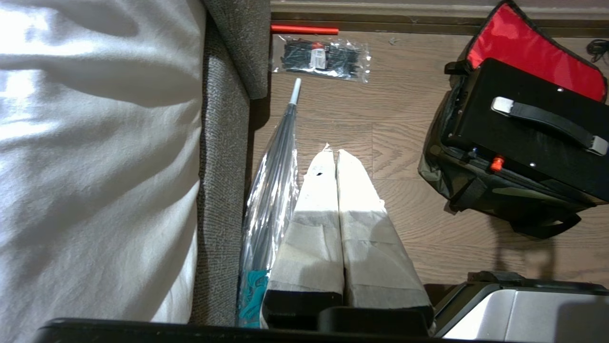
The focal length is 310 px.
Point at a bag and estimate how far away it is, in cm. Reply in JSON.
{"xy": [480, 190], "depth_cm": 56.6}
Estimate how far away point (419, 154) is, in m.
0.692
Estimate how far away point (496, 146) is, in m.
0.533
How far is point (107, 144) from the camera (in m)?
0.193
